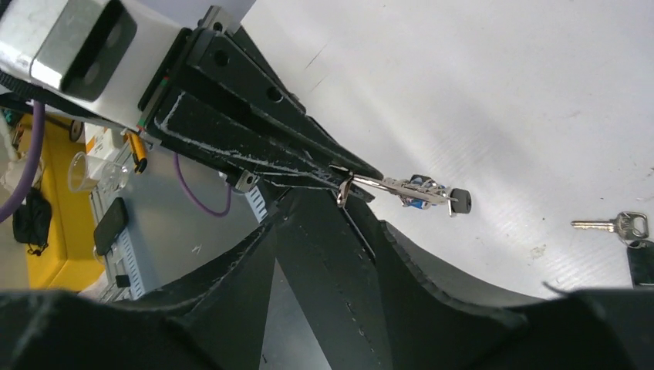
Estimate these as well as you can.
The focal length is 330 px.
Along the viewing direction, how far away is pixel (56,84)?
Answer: 0.126 m.
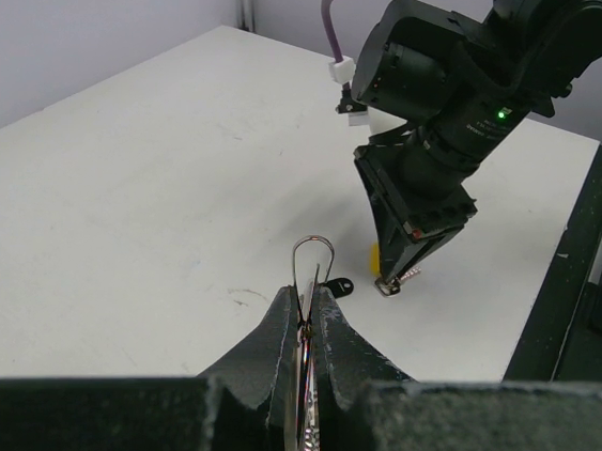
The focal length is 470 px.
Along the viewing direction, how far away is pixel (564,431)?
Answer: 0.030 m.
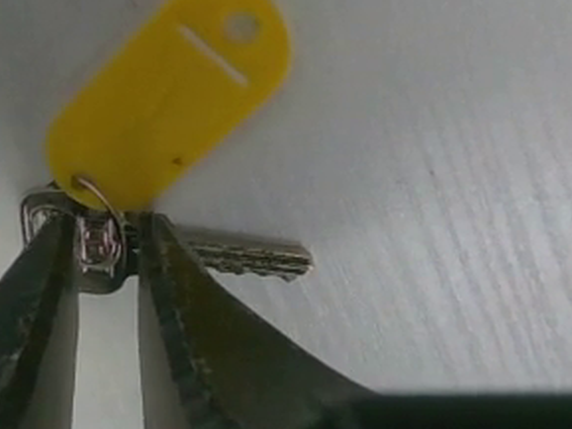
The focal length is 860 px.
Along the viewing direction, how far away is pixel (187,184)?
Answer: 0.149 m.
